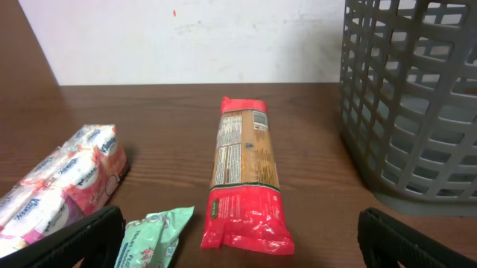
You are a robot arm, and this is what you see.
Suppose the planner mirrors the frame horizontally. Which side, left or right, holds the mint packet at column 150, row 244?
Right
Dragging a cursor across the photo from the right edge to the left edge, which would it pass first, the red pasta package or the mint packet at column 150, row 244?
The red pasta package
